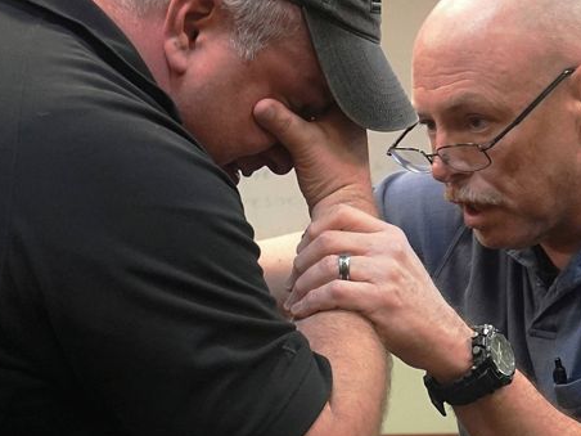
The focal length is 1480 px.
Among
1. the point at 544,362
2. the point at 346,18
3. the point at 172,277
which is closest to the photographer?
the point at 172,277

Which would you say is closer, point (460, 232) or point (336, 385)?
point (336, 385)

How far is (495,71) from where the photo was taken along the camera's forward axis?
184 centimetres

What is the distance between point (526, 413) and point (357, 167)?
1.00 feet

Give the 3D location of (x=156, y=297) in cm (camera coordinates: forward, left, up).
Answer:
(112, 10, -6)

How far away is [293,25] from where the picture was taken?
1377mm

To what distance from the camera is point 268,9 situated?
137 centimetres

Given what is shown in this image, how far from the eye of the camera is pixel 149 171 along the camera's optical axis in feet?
3.75

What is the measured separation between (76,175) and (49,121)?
49 mm

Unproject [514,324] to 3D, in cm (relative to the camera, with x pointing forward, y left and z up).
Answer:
(189, -29, -14)

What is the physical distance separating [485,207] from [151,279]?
805 millimetres

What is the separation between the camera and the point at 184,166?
1.17 meters

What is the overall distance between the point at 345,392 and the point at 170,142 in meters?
0.27

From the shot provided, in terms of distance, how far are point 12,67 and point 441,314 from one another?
517 millimetres

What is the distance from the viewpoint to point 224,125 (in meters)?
1.41

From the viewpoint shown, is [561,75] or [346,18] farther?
[561,75]

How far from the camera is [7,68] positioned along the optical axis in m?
1.18

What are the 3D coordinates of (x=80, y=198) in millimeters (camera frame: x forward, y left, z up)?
(1123, 160, 15)

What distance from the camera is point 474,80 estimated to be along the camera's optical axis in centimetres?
184

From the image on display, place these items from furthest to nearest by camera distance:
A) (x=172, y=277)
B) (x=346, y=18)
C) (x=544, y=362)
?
(x=544, y=362)
(x=346, y=18)
(x=172, y=277)

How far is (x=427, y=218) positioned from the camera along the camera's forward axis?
6.79ft

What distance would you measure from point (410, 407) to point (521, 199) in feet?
8.57

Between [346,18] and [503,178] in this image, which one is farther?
[503,178]
